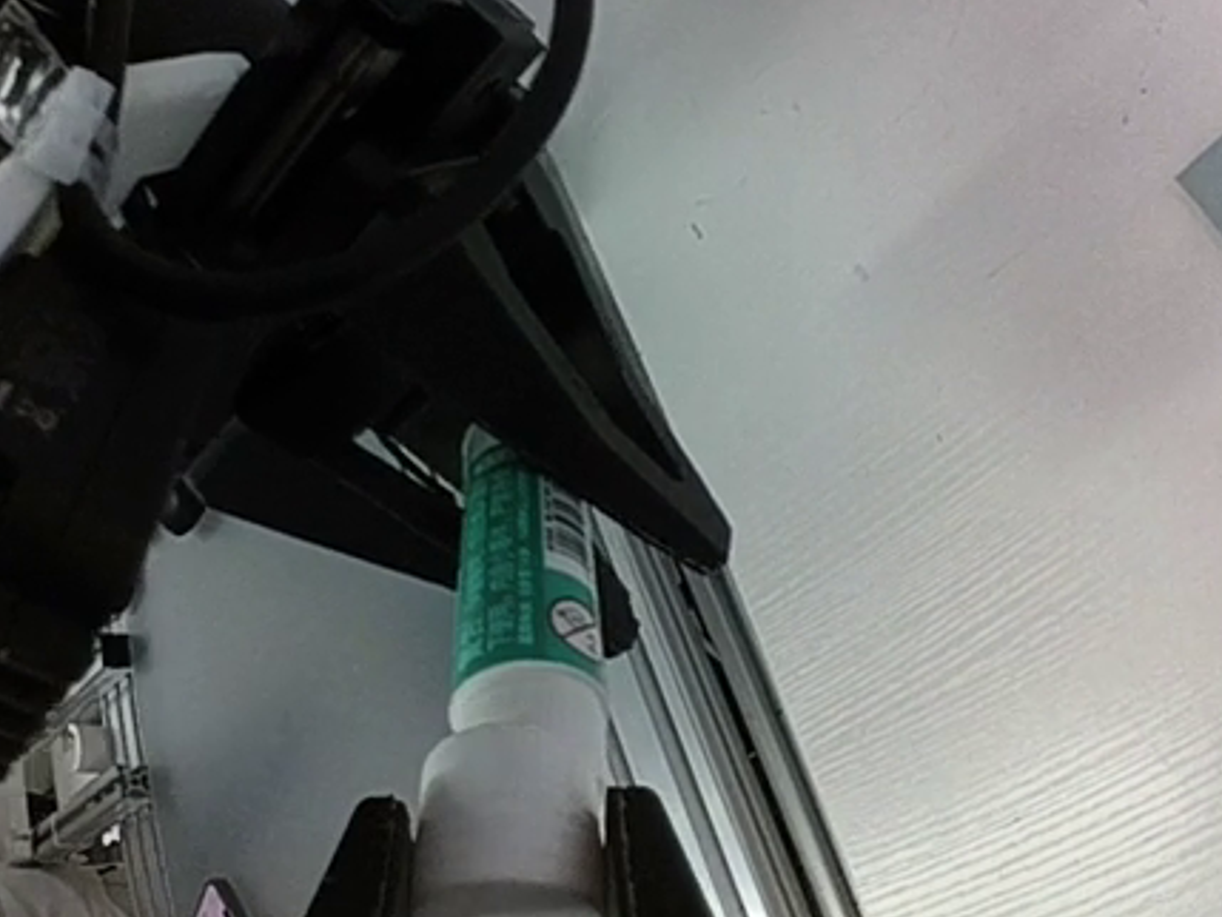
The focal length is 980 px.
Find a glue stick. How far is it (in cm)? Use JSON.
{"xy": [514, 784], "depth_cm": 9.0}
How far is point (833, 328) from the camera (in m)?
0.39
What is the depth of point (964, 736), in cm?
30.4
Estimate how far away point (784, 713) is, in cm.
35.8
